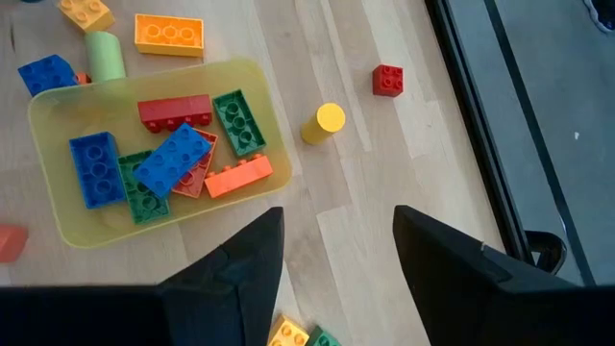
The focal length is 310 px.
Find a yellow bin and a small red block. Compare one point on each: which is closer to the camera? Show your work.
Yellow bin: at (48, 121), depth ≈ 26.4 cm
Small red block: at (388, 79), depth ≈ 37.5 cm
Comparison: 26.4 < 37.5
Answer: yellow bin
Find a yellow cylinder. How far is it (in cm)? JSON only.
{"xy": [322, 122], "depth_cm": 30.2}
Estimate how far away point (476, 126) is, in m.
0.411
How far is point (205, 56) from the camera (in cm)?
34.0
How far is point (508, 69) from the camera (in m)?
1.644
